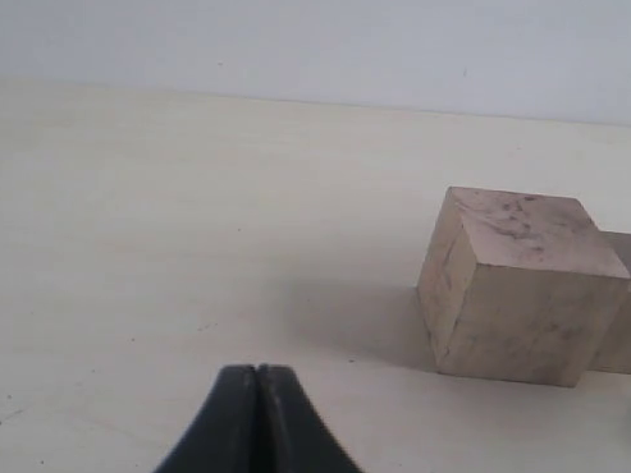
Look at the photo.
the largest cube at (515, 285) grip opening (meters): 0.11
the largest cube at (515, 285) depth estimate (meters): 0.32
